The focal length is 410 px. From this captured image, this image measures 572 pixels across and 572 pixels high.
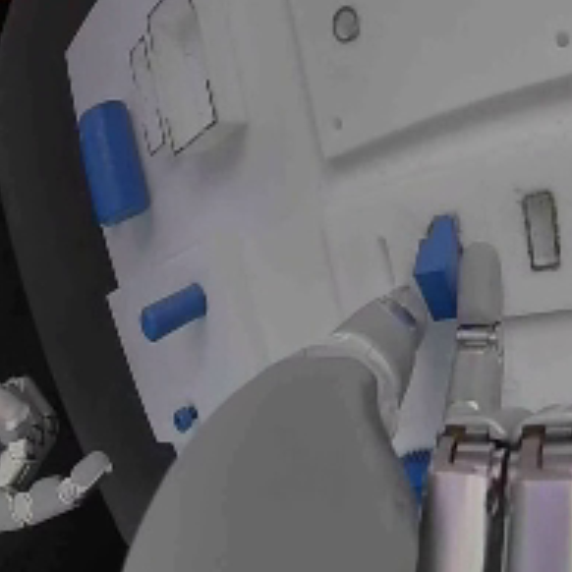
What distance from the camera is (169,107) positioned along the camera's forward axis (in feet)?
0.69

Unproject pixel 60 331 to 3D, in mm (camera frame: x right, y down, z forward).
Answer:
(-266, 33, 445)

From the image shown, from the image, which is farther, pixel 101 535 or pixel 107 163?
pixel 101 535

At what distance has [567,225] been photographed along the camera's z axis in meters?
0.11

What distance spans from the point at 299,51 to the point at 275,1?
0.03 m

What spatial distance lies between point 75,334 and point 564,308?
0.44 metres

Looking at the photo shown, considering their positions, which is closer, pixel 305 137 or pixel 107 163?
pixel 305 137

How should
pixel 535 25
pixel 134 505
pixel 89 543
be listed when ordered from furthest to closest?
pixel 89 543
pixel 134 505
pixel 535 25

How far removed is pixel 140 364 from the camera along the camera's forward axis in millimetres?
294

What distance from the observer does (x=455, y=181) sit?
13.3cm

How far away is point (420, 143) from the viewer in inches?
5.72

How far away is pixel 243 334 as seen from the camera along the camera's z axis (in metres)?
0.22

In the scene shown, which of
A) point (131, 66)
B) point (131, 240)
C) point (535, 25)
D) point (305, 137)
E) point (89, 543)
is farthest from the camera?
point (89, 543)

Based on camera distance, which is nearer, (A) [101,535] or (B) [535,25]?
(B) [535,25]

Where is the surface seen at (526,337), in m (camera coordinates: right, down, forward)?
(0.090, 0.014, 0.131)

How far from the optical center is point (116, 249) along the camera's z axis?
30.2cm

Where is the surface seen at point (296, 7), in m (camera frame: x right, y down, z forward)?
(0.000, -0.094, 0.159)

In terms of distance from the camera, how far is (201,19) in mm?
180

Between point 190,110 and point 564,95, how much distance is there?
0.537ft

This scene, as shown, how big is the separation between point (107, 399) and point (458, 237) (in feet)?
1.25

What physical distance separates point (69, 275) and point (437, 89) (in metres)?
0.38

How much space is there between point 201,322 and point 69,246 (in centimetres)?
22.2

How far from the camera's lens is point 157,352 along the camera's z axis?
0.27 metres
